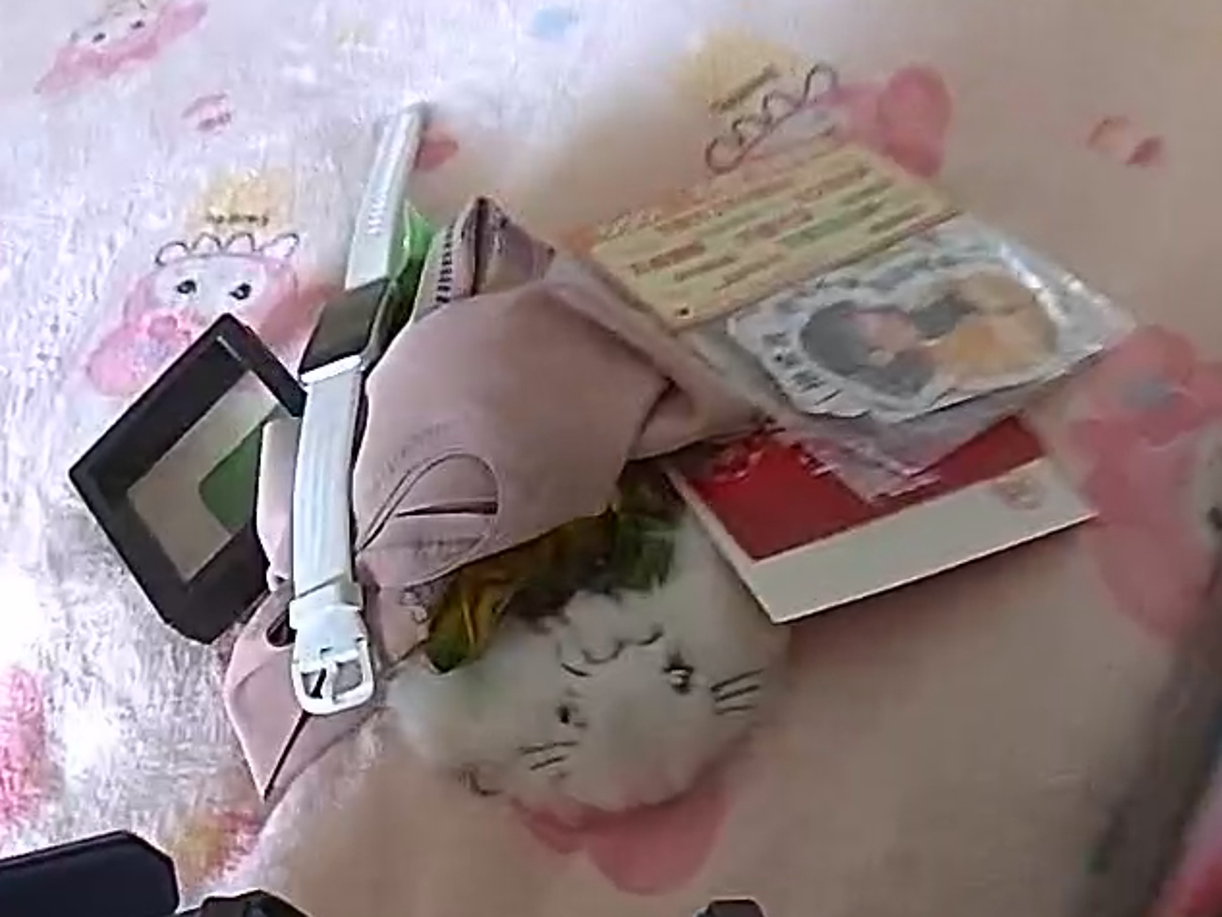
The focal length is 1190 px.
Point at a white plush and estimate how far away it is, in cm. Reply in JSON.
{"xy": [605, 705], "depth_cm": 24.9}
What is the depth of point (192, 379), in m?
0.33
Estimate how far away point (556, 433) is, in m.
0.26
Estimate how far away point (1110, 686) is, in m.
0.24
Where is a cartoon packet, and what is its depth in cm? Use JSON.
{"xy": [831, 278], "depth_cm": 30.1}
